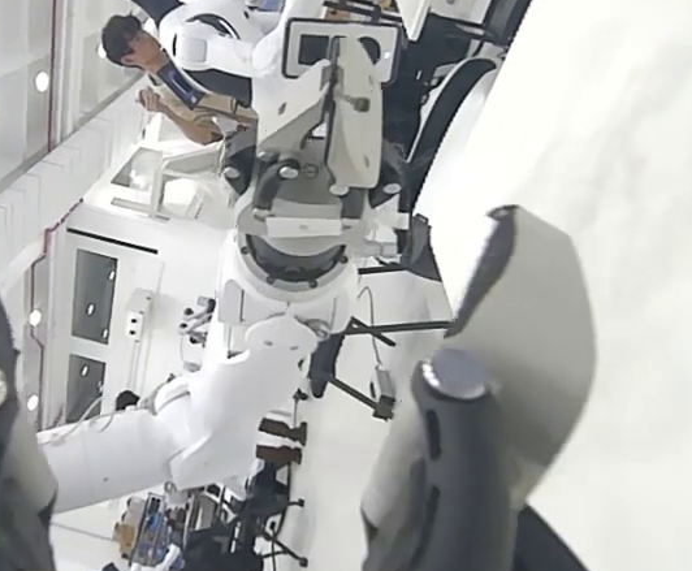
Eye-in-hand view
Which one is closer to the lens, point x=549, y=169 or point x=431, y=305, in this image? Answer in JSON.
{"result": "point x=549, y=169"}

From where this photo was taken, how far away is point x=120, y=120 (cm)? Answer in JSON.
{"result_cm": 575}

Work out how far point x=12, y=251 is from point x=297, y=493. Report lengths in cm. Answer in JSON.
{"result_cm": 324}

